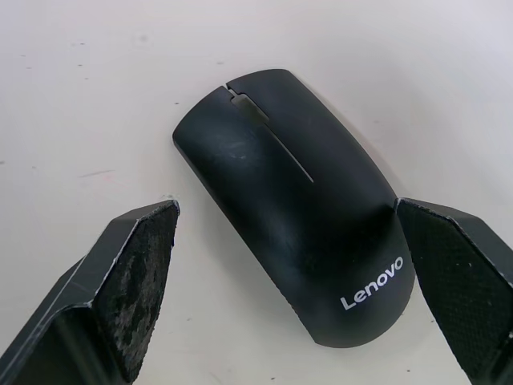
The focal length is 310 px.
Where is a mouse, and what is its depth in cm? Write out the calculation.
Position in the image: (296, 184)
Edges: (225, 84), (394, 322)
Apparent size = sqrt((394 - 225)^2 + (322 - 84)^2) = 292 px
Real size: about 10.3 cm
Distance = focal length * real size / apparent size = 310 * 10.3 / 292 = 10.9 cm
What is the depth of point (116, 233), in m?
0.067
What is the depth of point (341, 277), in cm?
9.5
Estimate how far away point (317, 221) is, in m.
0.099
